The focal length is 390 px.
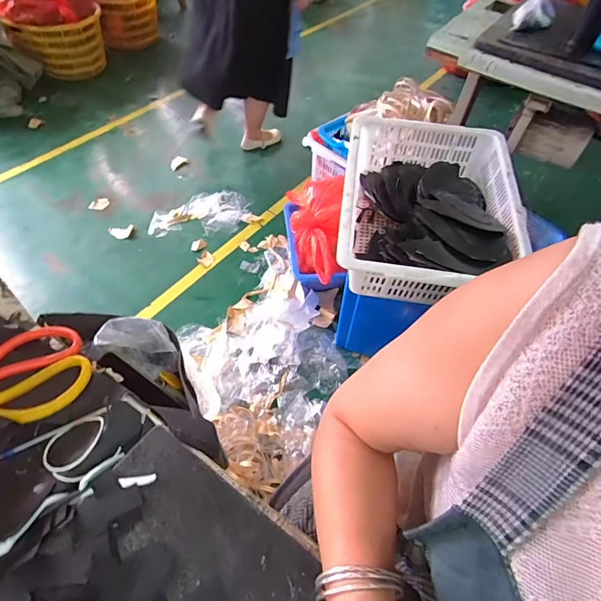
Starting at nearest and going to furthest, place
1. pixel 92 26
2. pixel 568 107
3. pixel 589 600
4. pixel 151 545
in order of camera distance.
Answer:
pixel 589 600 < pixel 151 545 < pixel 568 107 < pixel 92 26

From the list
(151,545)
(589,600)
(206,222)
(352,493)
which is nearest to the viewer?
(589,600)

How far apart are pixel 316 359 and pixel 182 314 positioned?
18.41 inches

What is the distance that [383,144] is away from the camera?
0.985 m

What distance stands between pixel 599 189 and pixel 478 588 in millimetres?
1976

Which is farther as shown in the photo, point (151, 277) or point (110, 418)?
point (151, 277)

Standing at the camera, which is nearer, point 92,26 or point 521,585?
point 521,585

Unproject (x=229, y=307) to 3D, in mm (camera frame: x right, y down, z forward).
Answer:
(-241, 25, 1334)

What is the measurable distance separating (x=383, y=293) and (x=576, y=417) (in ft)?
2.104

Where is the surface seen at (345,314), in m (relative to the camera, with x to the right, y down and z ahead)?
(0.147, 0.047, 1.286)

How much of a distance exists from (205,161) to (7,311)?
148.7 centimetres

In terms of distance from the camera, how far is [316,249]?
4.267 ft

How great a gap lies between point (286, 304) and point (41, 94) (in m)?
1.677

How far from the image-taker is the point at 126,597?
31.0 cm

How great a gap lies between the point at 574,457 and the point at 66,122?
7.882ft

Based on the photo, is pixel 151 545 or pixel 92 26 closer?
pixel 151 545

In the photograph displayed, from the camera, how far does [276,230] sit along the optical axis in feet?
4.987

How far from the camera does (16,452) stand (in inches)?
15.11

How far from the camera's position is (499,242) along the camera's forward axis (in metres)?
0.736

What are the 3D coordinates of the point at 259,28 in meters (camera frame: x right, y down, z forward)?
(-0.144, -0.952, 1.382)

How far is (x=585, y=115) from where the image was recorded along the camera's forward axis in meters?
0.965

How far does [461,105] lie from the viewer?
1.313 meters

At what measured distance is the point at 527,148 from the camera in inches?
41.27
